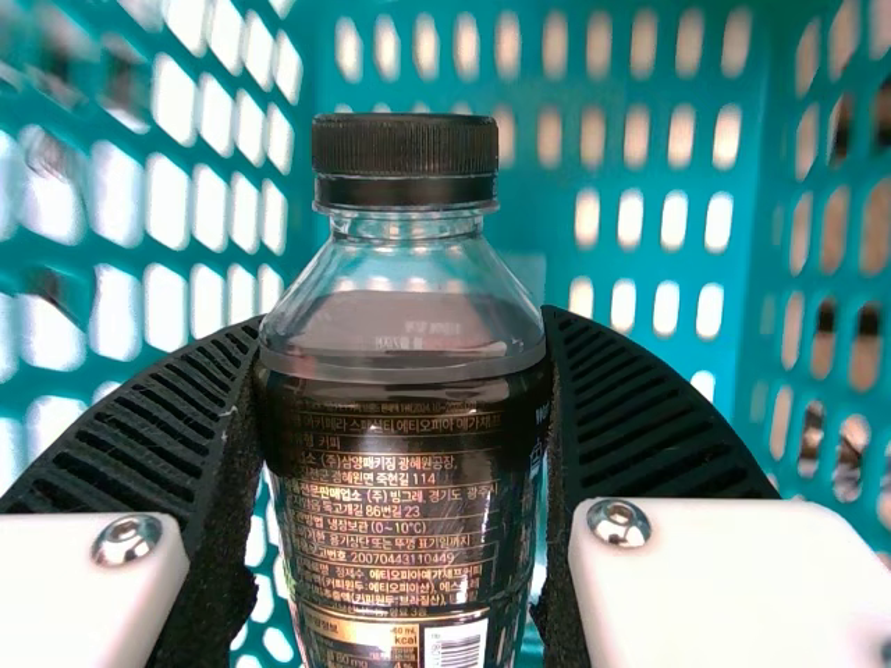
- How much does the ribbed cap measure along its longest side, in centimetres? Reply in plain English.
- close to 3.5 cm
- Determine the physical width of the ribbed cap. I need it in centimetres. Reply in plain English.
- It measures about 1.1 cm.
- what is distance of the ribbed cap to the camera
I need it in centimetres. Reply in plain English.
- Estimated at 9.7 cm.
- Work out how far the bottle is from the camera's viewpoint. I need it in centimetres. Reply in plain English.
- Approximately 9.5 cm.
